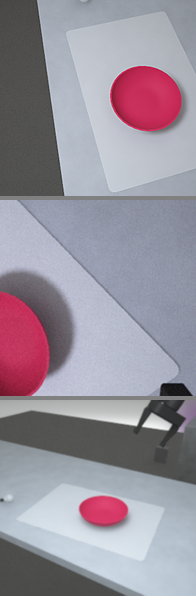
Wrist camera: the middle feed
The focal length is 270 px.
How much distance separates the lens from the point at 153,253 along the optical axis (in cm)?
29.1

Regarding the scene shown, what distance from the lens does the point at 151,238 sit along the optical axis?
28.8cm

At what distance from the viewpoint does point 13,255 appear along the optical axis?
1.106 ft

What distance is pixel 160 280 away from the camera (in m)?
0.29

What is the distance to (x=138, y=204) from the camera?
0.29 meters

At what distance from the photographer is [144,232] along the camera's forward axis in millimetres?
289

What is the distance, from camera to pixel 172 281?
29.1cm
